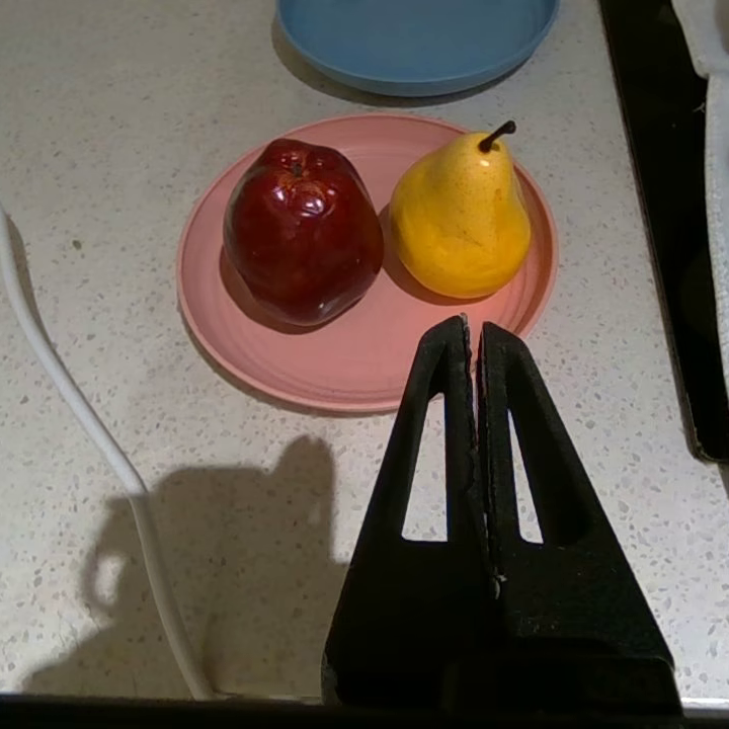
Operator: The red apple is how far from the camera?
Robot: 27.9 cm
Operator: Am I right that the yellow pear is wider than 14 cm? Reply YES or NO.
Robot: NO
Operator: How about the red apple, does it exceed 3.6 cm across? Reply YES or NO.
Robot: YES
